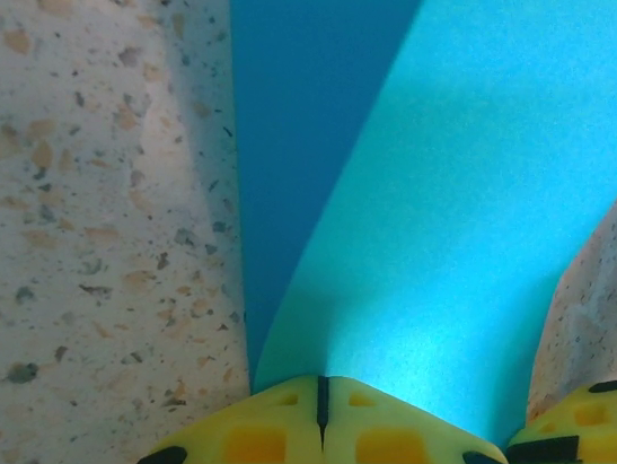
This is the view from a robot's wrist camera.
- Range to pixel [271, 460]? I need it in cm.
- approx. 7.2 cm
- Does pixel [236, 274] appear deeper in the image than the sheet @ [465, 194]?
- no
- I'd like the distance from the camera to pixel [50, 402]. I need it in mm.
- approx. 68 mm
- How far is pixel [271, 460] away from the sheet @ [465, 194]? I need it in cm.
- approx. 7.0 cm
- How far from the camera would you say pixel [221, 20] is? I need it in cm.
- approx. 6.6 cm
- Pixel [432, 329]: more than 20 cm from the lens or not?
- no
